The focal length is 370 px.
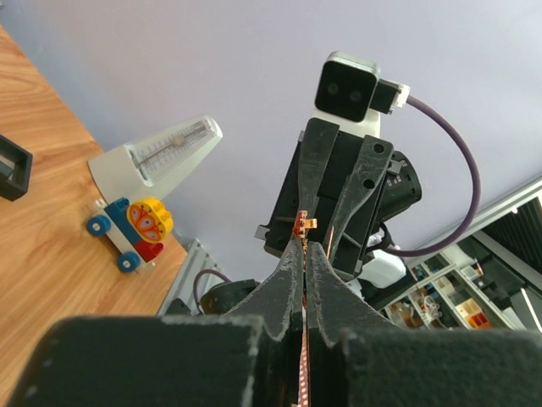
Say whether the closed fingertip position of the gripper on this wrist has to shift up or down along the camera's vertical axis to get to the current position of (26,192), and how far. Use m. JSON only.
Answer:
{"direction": "up", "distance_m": 0.031}

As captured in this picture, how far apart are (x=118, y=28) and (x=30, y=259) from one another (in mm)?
451

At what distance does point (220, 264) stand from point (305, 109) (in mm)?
380

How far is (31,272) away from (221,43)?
480mm

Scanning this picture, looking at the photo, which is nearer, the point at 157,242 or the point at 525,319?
the point at 157,242

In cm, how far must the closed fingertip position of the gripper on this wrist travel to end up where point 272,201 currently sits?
62.6

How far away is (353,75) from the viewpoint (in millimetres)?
262

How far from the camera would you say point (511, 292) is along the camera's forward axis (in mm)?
4218

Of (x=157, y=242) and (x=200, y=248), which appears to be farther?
(x=200, y=248)

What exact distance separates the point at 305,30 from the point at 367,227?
0.53 metres

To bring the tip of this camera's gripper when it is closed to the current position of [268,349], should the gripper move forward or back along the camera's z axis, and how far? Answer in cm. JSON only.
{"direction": "back", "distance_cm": 11.0}

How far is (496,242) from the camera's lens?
482.6cm

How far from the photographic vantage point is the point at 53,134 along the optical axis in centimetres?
57.4

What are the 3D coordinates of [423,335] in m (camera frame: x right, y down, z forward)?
(0.014, 0.012, 0.033)

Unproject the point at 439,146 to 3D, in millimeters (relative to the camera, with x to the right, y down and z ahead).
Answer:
(349, -118, 724)

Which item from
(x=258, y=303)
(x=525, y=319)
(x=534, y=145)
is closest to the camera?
(x=258, y=303)

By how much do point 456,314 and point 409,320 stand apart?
2.055ft

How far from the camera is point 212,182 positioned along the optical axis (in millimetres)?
762

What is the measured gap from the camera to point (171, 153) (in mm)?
601

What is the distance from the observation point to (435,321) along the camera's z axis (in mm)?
4533

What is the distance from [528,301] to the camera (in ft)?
13.47

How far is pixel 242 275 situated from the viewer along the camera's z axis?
2.740 ft

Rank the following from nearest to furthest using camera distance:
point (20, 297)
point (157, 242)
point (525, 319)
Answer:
point (20, 297)
point (157, 242)
point (525, 319)

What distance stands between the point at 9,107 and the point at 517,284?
521.9cm

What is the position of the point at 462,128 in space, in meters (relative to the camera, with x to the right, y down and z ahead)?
(0.394, -0.155, 0.715)

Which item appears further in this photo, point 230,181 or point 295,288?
point 230,181

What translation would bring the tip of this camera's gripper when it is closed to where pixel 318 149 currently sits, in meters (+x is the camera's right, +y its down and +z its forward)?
(0.018, -0.055, 0.100)
